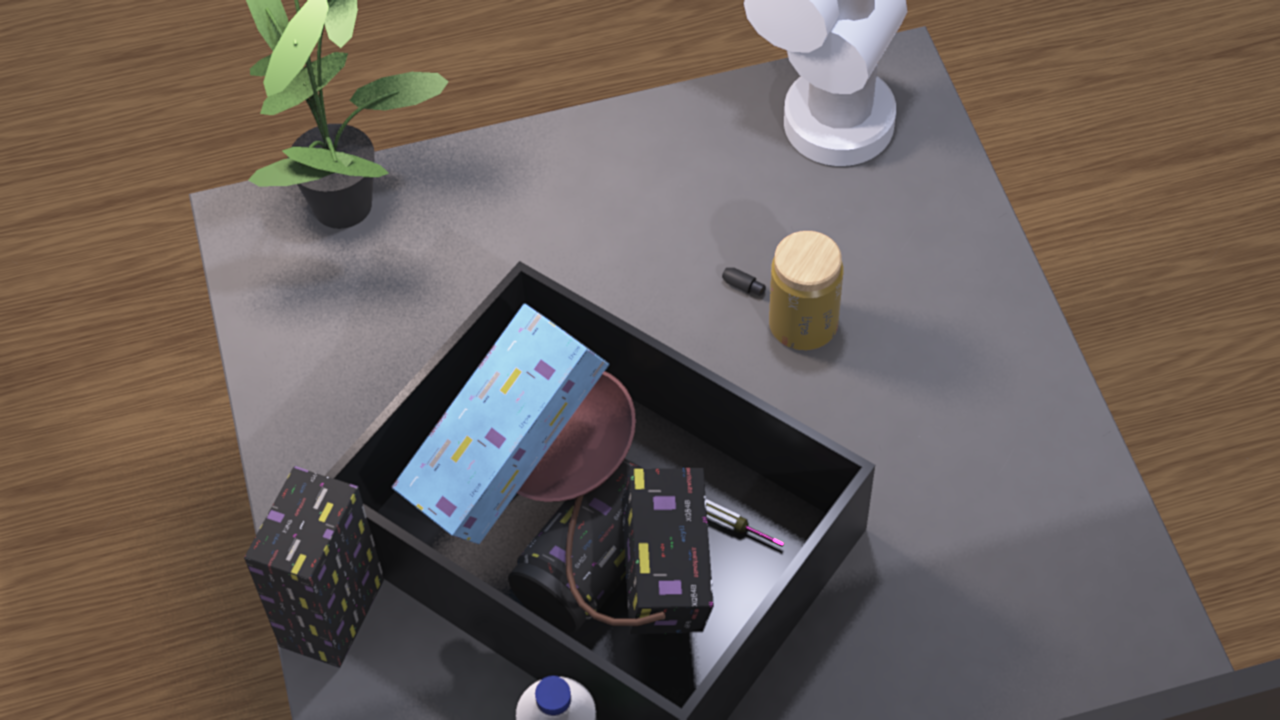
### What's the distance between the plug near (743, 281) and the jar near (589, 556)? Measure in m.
0.38

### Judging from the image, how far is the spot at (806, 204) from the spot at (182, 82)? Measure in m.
1.32

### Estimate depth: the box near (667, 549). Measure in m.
1.76

